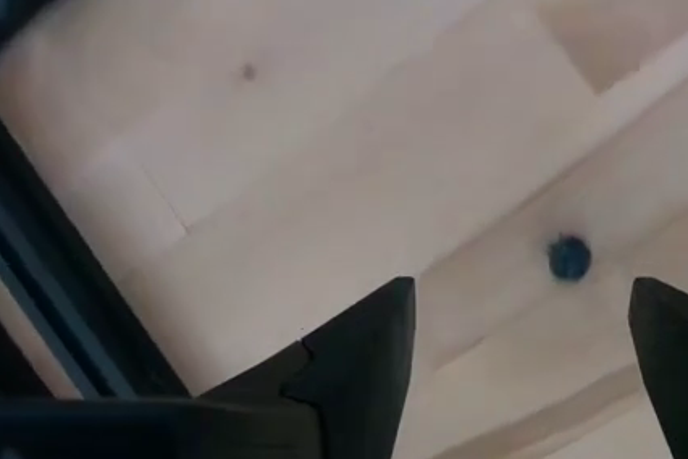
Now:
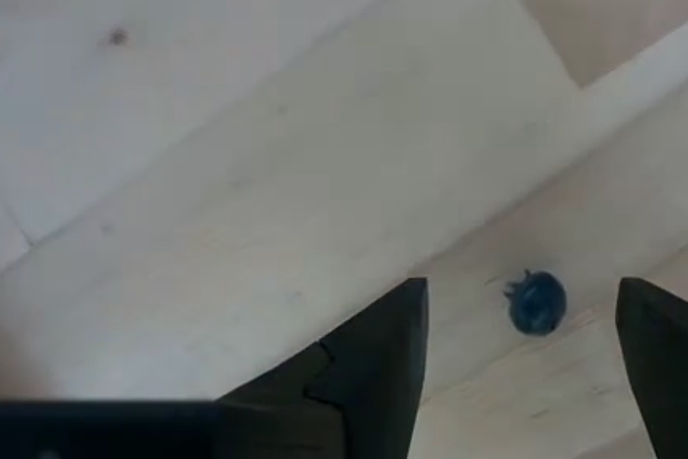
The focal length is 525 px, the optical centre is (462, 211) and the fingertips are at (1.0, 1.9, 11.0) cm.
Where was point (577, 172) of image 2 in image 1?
[594, 159]
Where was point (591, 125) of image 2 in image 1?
[603, 123]
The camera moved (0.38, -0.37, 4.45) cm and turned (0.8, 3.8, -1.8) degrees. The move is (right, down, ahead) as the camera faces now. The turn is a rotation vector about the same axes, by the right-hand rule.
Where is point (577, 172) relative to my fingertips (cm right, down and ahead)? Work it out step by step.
Same point in image 1: (594, 159)
Lens distortion: small
Corrected for the turn = (594, 159) rotated by (-0.8, -3.8, 1.8) degrees = (559, 171)
Shift in x = 559 - 577 = -18 px
Pixels from centre = 559 - 462 = 97 px
Depth = (focal length · move right - pixels from centre · move ahead) / shift = (525 · 0.38 - 97 · 4.45) / (-18) = (199.5 - 431.65) / (-18) = -232.15 / (-18) = 12.9 cm
Right of the camera = (x - centre x) · depth / focal length = (577 - 462) · 12.9 / 525 = 2.8 cm
Down from the camera = (y - centre y) · depth / focal length = (172 - 211) · 12.9 / 525 = -1.0 cm
Offset = (right, down, depth) - fingertips = (2.8, -1.0, 12.9) - (1.0, 1.9, 11.0) = (1.8, -2.9, 1.9) cm
If I closed now, would that point be between the fingertips? no
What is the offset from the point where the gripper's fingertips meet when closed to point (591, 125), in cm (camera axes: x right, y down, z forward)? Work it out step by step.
Same point in image 1: (603, 123)
Lens distortion: small
Corrected for the turn = (603, 123) rotated by (-0.8, -3.8, 1.8) degrees = (569, 136)
Shift in x = 569 - 591 = -22 px
Pixels from centre = 569 - 462 = 107 px
Depth = (focal length · move right - pixels from centre · move ahead) / shift = (525 · 0.38 - 107 · 4.45) / (-22) = (199.5 - 476.15) / (-22) = -276.65 / (-22) = 12.6 cm
Right of the camera = (x - centre x) · depth / focal length = (591 - 462) · 12.6 / 525 = 3.1 cm
Down from the camera = (y - centre y) · depth / focal length = (125 - 211) · 12.6 / 525 = -2.1 cm
Offset = (right, down, depth) - fingertips = (3.1, -2.1, 12.6) - (1.0, 1.9, 11.0) = (2.1, -4.0, 1.6) cm
If I closed now, would that point be between the fingertips? no
